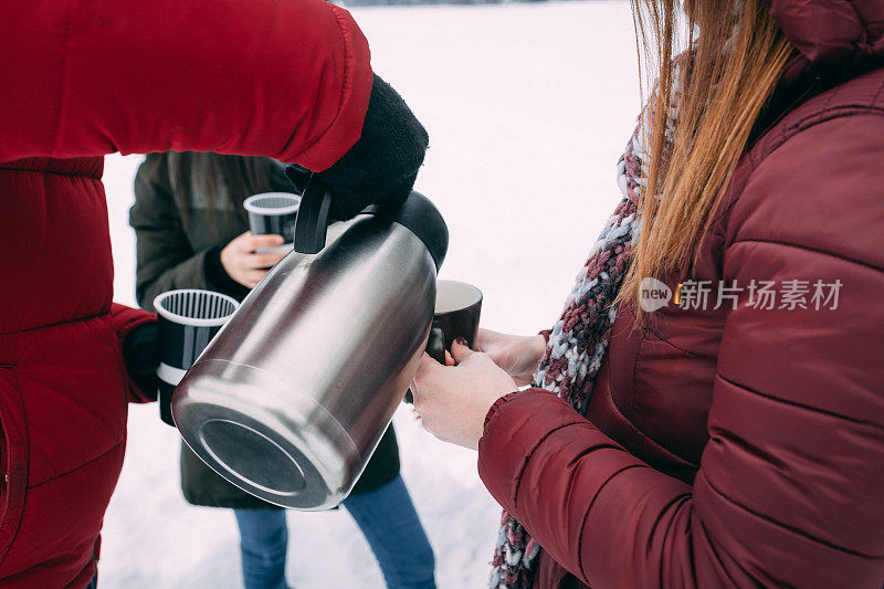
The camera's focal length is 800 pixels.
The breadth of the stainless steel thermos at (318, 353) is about 0.13 meters.
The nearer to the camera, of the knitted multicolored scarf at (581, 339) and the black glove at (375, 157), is the black glove.
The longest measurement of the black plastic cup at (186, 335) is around 0.12 meters.
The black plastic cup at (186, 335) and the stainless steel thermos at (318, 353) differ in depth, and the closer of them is the stainless steel thermos.
